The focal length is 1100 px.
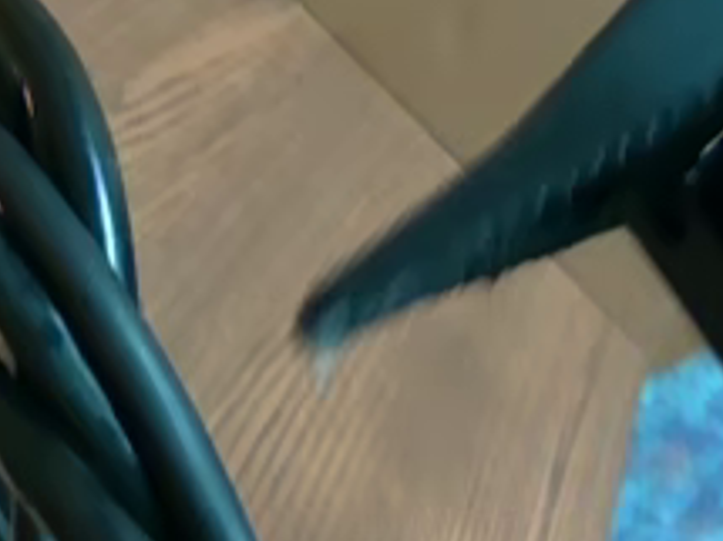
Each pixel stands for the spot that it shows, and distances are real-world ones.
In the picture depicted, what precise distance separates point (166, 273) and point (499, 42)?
349 millimetres

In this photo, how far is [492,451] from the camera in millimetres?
730

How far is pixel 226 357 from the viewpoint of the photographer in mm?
608

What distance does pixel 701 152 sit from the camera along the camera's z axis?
0.656 ft

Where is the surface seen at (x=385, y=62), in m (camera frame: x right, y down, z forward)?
(0.014, -0.161, 0.870)

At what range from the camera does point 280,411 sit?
61.5 centimetres

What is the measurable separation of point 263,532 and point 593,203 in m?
0.407

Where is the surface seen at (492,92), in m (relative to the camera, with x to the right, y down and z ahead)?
(0.091, -0.133, 0.856)

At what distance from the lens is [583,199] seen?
0.601 feet

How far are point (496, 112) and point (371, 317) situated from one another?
2.334ft

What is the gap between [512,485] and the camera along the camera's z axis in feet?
2.383

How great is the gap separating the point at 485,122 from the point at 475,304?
0.489ft

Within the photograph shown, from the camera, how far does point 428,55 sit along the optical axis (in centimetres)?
85.8

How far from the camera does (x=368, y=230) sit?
765 millimetres

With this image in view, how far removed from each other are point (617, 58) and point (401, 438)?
20.85 inches

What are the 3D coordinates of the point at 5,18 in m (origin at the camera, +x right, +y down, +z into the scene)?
(-0.030, -0.022, 0.090)

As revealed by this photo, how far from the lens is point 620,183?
18.6 centimetres
